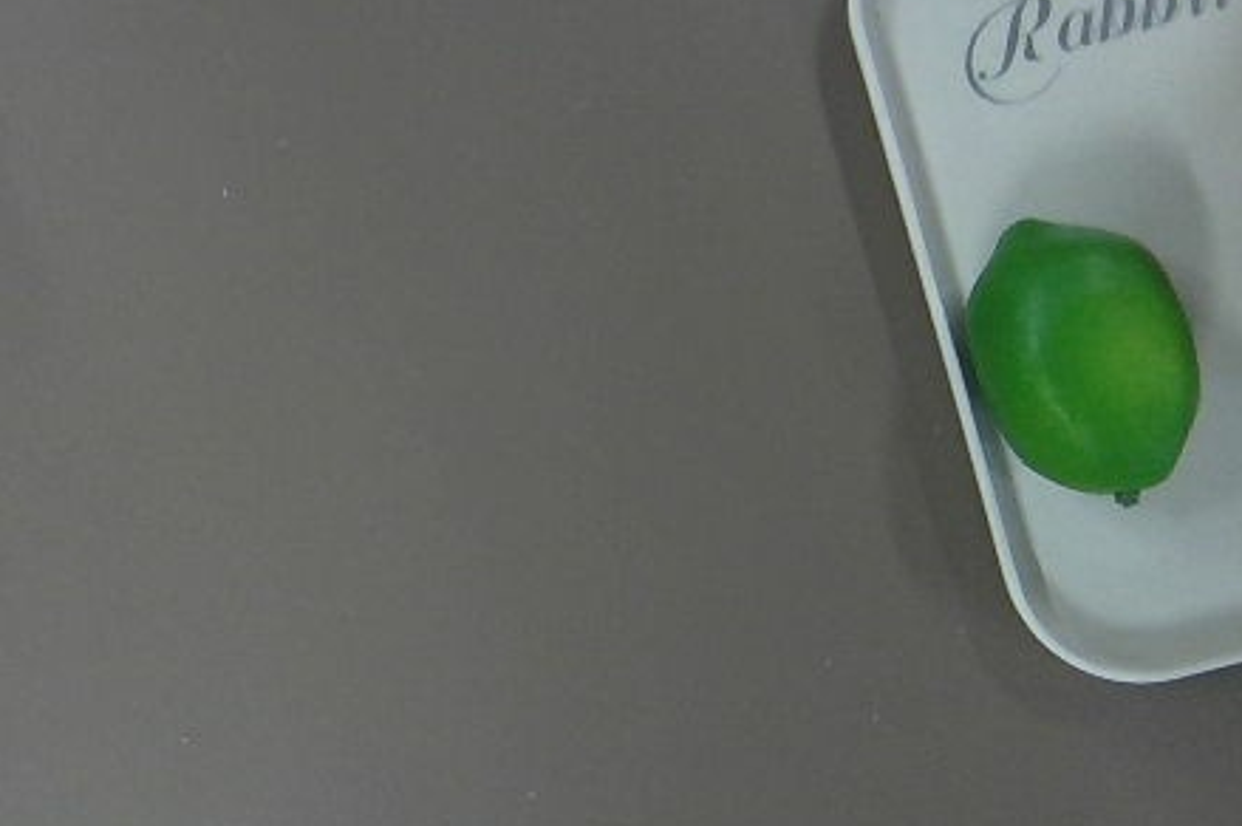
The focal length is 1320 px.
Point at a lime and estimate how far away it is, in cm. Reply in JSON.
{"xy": [1082, 357], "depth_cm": 30.8}
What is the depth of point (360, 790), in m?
0.368
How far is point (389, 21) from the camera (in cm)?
36.3
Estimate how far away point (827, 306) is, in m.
0.359
